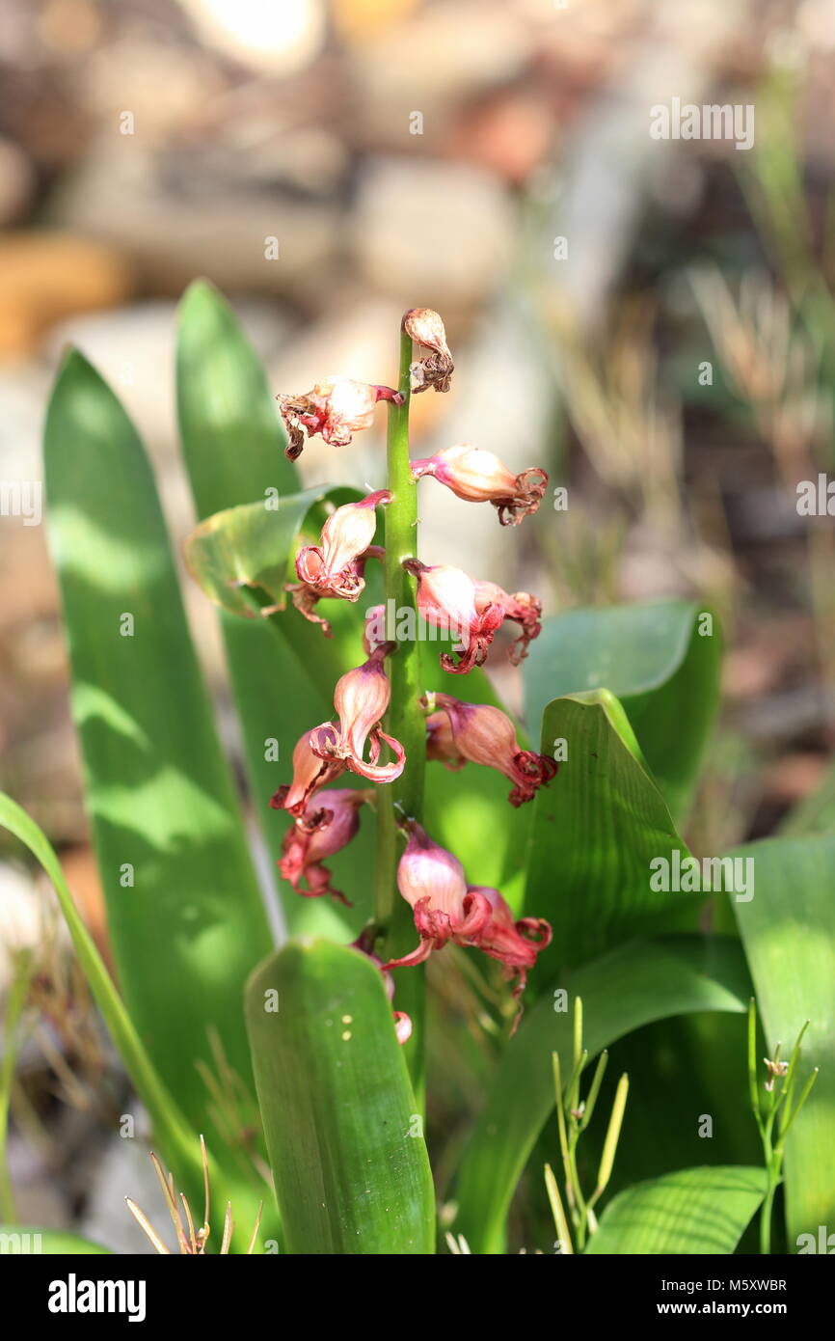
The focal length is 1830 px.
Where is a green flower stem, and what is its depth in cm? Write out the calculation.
Pixel: (402, 718)
Edge pixels: (402, 337), (418, 1104)
Size in the image = √((418 - 402)² + (1104 - 337)²) = 767 px
Physical size ≈ 15.5 cm
Depth = focal length · physical size / size in the image = 1830 · 15.5 / 767 = 37.0 cm
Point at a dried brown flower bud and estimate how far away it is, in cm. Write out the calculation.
Pixel: (436, 346)
Edge pixels: (421, 308), (436, 391)
Size in the image = √((436 - 421)² + (391 - 308)²) = 84 px
Physical size ≈ 1.6 cm
Depth = focal length · physical size / size in the image = 1830 · 1.6 / 84 = 34.9 cm
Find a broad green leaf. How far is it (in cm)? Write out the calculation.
Pixel: (147, 749)
Edge pixels: (72, 353), (213, 1144)
Size in the image = √((213 - 72)² + (1144 - 353)²) = 803 px
Physical size ≈ 20.2 cm
Depth = focal length · physical size / size in the image = 1830 · 20.2 / 803 = 46.0 cm
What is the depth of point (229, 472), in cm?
46.3
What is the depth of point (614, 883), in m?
0.414
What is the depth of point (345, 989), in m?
0.338
